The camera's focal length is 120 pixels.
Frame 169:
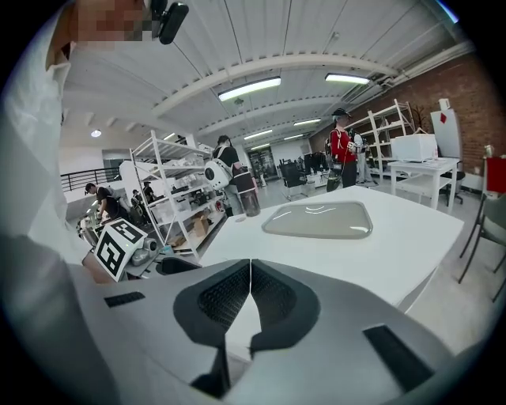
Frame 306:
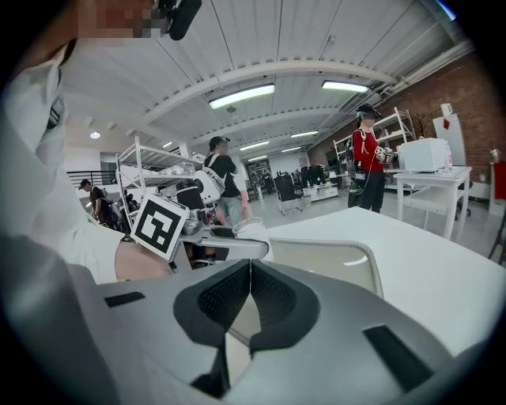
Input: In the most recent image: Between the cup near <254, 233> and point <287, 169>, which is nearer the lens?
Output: It's the cup near <254, 233>.
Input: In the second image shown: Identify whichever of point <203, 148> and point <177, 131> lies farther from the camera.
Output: I think point <203, 148>.
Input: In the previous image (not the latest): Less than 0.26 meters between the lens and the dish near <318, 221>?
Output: no
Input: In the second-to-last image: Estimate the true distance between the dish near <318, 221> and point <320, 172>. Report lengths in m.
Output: Straight line: 3.80 meters.
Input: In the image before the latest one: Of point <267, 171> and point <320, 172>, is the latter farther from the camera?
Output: no
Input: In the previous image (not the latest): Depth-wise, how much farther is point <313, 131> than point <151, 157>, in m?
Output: By about 2.74 meters.
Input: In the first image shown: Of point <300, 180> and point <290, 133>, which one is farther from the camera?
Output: Point <290, 133>, I'd say.
